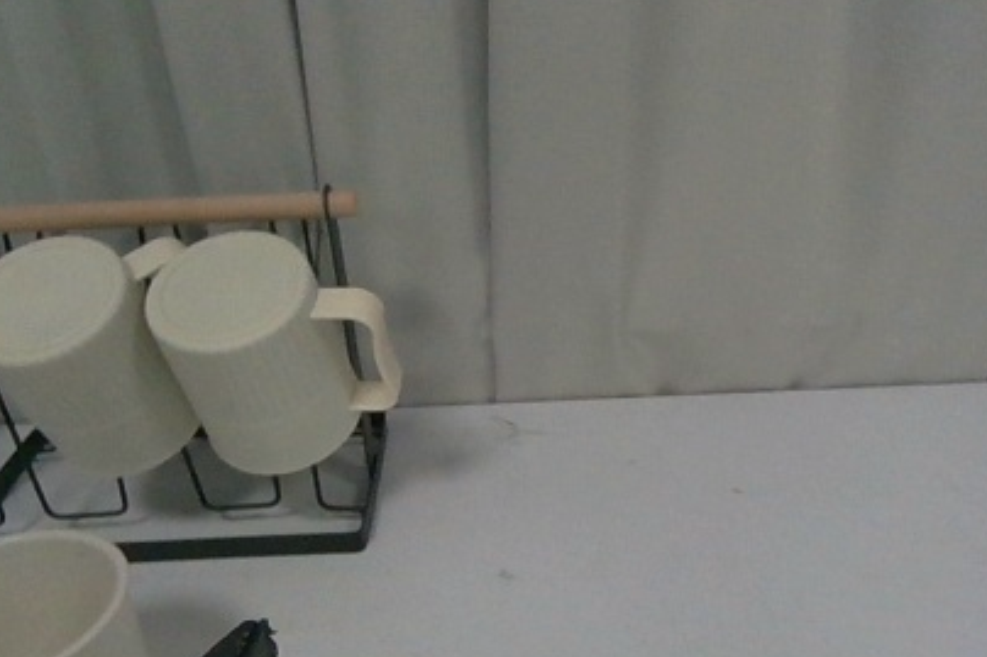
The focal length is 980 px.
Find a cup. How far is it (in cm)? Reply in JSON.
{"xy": [245, 323], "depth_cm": 42.3}
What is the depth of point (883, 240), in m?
0.585
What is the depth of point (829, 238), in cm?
58.4
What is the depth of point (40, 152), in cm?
52.6
